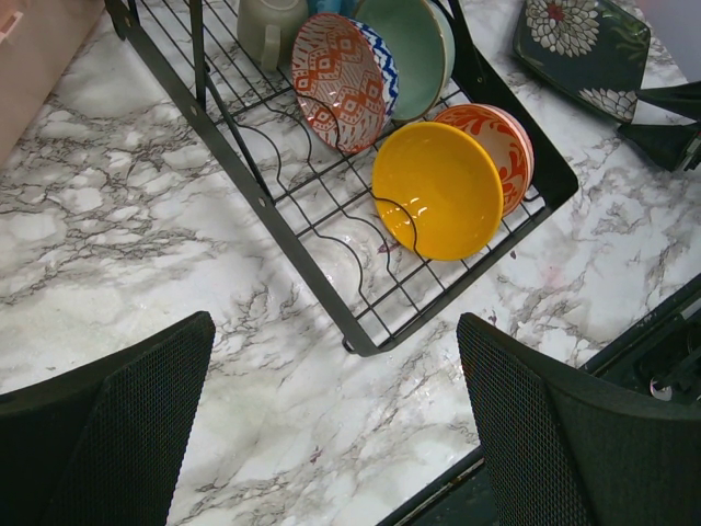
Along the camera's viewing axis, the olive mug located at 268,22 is 37.4 cm out.
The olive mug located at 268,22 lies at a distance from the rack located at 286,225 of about 19.2 cm.
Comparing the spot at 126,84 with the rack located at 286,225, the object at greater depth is the spot at 126,84.
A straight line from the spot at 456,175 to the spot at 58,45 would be 34.9 cm long.
